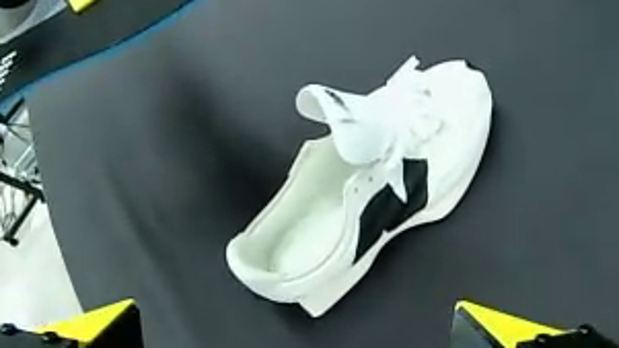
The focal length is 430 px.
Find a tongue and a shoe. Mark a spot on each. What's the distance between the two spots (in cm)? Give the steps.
Tongue: pixel (360, 138), depth ~ 30.8 cm
Shoe: pixel (397, 161), depth ~ 34.2 cm
Difference in the image plane ~ 3.9 cm
Depth difference = 34.2 - 30.8 = 3.4 cm
Distance = sqrt(difference in the image plane**2 + depth difference**2) = sqrt(3.9**2 + 3.4**2) = 5.2 cm
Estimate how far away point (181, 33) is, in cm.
66.2
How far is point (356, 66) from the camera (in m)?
0.500
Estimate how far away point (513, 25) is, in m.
0.436
